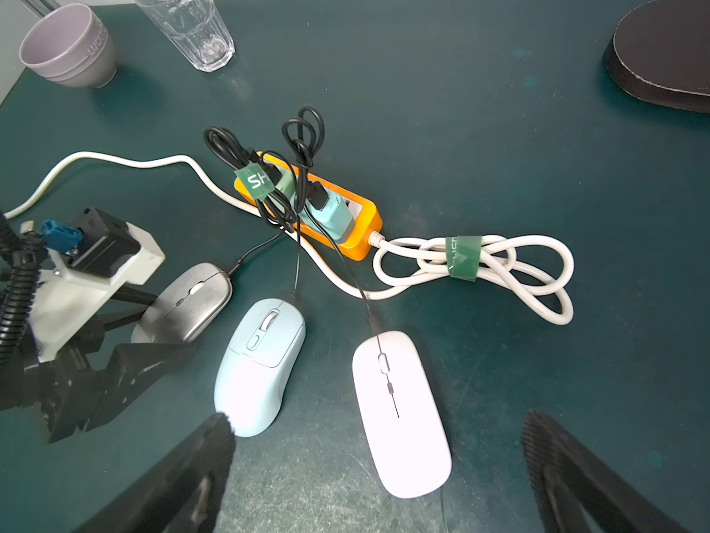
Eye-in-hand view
The surface at (336, 88) appears at a camera distance of 0.388 meters.
The estimated depth of the surface at (443, 238) from the camera is 0.270 meters.
For the surface at (486, 491) versus the surface at (320, 340), closer to the camera is the surface at (486, 491).
The camera sees the surface at (260, 372) at a depth of 0.263 meters.
Of the surface at (74, 255) and the surface at (609, 215), nearest the camera position is the surface at (74, 255).
distance from the surface at (486, 491) to the surface at (443, 238) is roughly 0.189 meters
